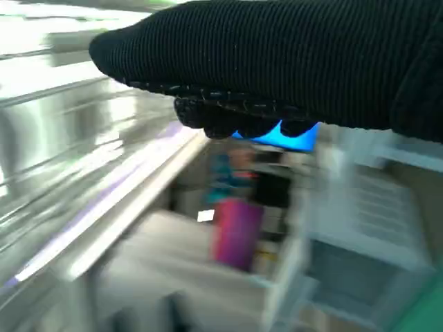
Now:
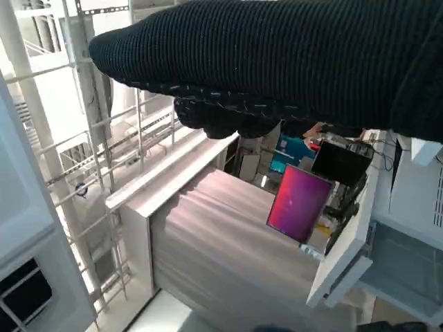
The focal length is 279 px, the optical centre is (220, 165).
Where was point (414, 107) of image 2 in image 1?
on the gripper
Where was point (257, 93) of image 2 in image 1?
on the gripper
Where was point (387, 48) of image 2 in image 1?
on the gripper
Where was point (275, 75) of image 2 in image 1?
on the gripper
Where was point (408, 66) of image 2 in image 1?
on the gripper
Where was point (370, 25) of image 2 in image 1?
on the gripper
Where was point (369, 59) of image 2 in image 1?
on the gripper
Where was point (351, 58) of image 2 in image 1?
on the gripper
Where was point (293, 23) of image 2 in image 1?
on the gripper
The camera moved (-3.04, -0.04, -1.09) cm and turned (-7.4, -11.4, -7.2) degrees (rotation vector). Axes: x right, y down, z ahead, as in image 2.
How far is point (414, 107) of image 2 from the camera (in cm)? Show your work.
Match in image 1: it moves with the camera, so can't triangulate
Estimated depth ≈ 5.4 cm
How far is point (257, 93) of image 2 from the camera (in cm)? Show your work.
Match in image 1: it moves with the camera, so can't triangulate
Estimated depth ≈ 7.1 cm
